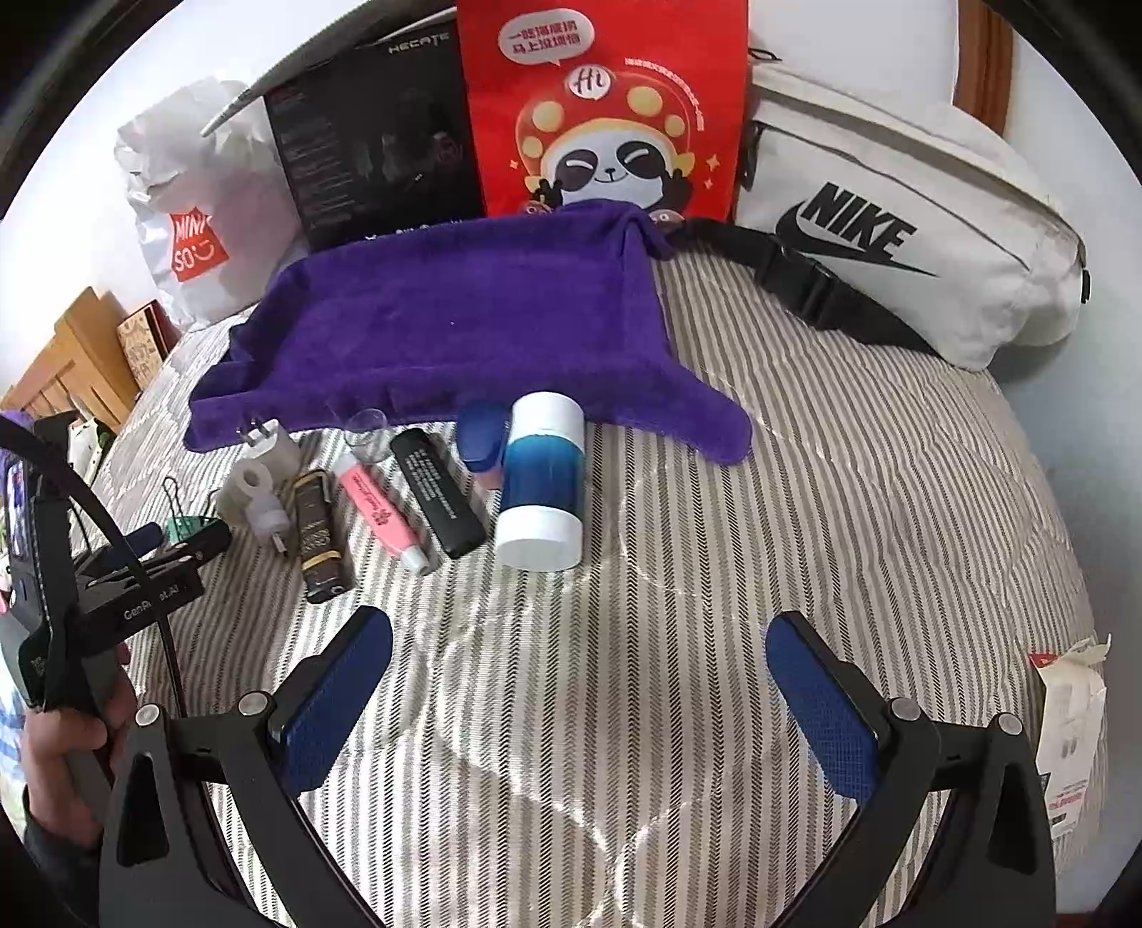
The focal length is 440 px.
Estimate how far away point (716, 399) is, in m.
0.20
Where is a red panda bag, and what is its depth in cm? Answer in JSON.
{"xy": [607, 108], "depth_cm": 25.7}
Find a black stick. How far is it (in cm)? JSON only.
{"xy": [440, 493], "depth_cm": 20.1}
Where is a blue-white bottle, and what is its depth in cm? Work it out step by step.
Position in the image: (544, 479)
Endpoints: (540, 572), (544, 392)
Apparent span = √((544 − 540)² + (572 − 392)²) = 180 px
Physical span ≈ 8.0 cm
Depth = focal length × physical span ÷ apparent span = 440 × 8.0 ÷ 180 = 19.6 cm
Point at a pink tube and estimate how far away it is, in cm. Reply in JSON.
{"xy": [382, 511], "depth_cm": 19.7}
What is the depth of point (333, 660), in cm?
7.7
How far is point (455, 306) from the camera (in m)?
0.30
